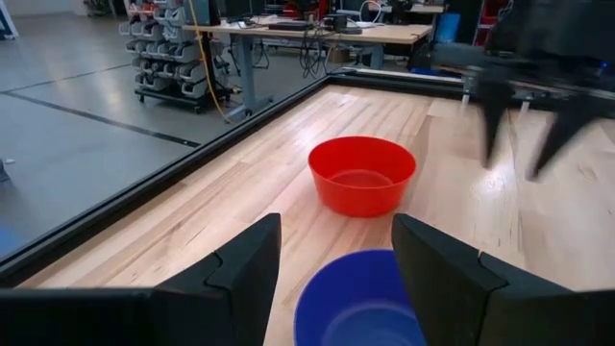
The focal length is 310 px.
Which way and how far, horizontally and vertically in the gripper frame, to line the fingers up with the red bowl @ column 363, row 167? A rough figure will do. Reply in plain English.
Go 6 centimetres right and 7 centimetres down.
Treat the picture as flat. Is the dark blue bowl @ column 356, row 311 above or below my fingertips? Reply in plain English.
The dark blue bowl @ column 356, row 311 appears below the fingertips in the picture.
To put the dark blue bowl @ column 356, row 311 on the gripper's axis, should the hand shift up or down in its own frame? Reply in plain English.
Move down.
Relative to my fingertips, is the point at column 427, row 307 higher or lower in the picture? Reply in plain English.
In the picture, the point at column 427, row 307 appears lower than the fingertips.
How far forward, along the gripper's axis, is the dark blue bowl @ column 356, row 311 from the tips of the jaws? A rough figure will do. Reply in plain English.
9 centimetres or so.
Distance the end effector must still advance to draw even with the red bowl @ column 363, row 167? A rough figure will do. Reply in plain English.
29 centimetres.
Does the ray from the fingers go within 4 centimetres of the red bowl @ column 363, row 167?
No.
